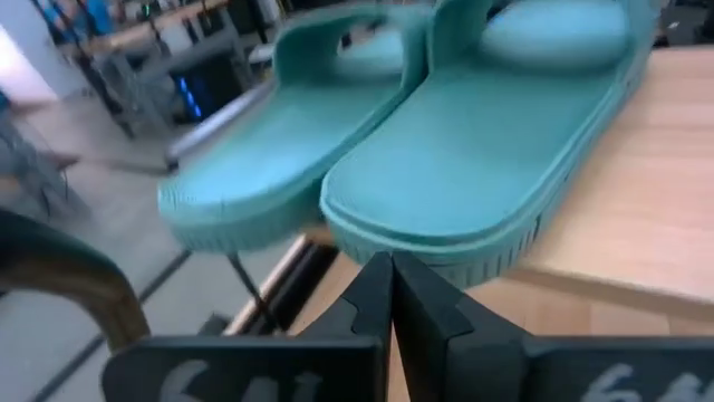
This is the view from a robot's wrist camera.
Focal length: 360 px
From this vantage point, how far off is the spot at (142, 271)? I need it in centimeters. 178.8 centimeters
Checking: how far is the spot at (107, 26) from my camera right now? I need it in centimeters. 276.7 centimeters
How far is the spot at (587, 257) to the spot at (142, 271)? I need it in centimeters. 205.3 centimeters
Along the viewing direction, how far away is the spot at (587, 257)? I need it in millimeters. 127 millimeters
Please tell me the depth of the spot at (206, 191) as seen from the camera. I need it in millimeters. 152 millimeters
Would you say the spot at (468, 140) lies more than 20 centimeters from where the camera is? no
